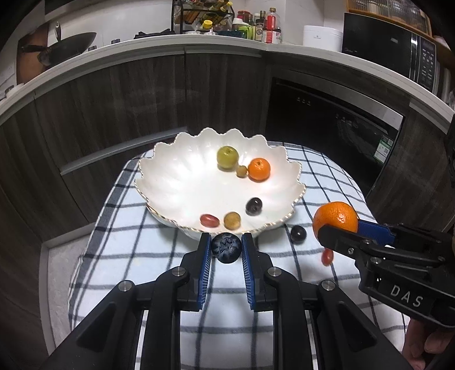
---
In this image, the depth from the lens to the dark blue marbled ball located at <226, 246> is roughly 0.112 meters.
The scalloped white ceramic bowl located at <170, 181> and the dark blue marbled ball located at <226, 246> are 0.249 meters apart.
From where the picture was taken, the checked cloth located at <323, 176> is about 0.394 meters away.
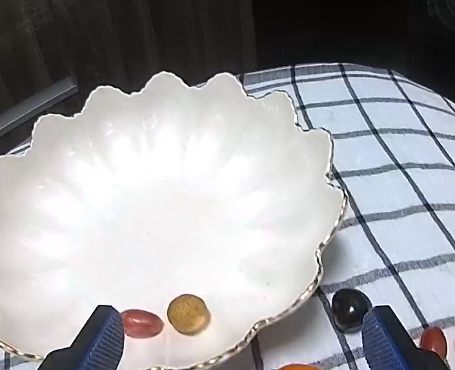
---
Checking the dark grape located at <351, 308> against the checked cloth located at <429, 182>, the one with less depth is the dark grape.
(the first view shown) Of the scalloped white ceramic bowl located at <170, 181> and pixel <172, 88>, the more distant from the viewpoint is pixel <172, 88>.
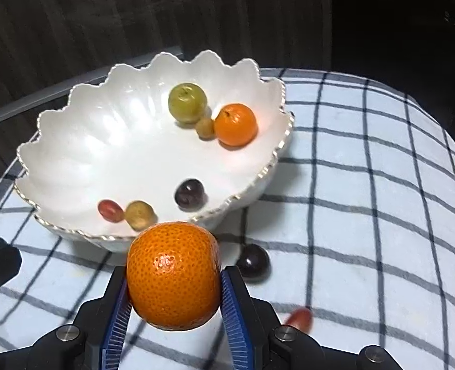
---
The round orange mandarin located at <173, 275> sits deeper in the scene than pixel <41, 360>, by 0.043 meters.
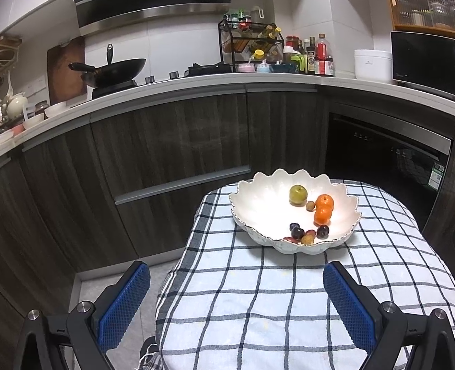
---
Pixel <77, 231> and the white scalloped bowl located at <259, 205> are 0.794 meters apart.
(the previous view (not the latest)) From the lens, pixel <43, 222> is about 0.205 meters away.
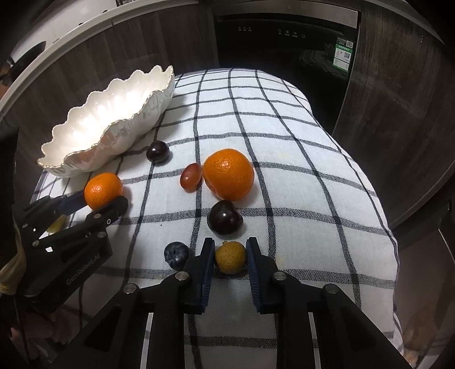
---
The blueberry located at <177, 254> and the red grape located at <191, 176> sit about 0.074 meters from each other.
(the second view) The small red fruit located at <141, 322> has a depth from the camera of 0.242 meters.
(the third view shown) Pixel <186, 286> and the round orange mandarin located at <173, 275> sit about 0.006 meters from each other.
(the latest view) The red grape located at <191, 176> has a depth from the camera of 0.161 meters.
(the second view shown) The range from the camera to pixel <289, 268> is 0.256 meters.
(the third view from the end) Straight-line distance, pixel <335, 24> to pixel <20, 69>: 0.798 meters.
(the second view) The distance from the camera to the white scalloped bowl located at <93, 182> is 0.356 meters.
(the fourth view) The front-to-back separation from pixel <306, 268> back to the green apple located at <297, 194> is 0.152 meters.
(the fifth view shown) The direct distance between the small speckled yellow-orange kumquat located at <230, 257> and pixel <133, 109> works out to 0.342 meters.
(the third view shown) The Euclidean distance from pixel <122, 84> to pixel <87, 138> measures 0.088 meters.
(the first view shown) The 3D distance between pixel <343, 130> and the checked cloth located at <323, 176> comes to 0.269 meters.
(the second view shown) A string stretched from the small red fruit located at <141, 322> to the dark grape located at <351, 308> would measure 0.135 meters.
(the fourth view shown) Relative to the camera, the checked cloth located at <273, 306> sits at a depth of 0.280 meters.
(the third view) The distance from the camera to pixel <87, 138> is 0.356 meters.
